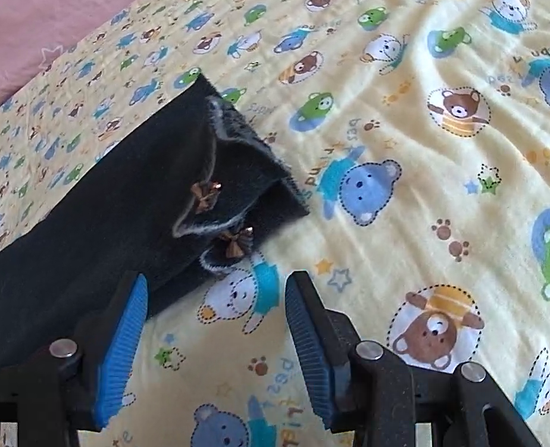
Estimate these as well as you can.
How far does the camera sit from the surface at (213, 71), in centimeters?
Approximately 27.3cm.
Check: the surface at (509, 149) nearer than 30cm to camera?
Yes.
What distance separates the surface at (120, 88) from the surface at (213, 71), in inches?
Approximately 5.6in.
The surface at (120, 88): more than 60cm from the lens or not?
No.
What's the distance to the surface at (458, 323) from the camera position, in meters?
Approximately 0.105m.
